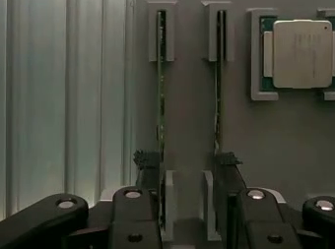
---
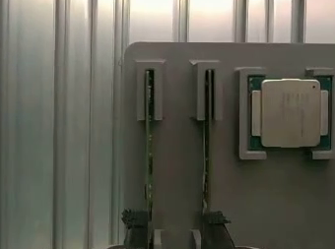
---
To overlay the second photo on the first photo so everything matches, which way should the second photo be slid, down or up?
Up.
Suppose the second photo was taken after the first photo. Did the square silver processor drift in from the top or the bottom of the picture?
The top.
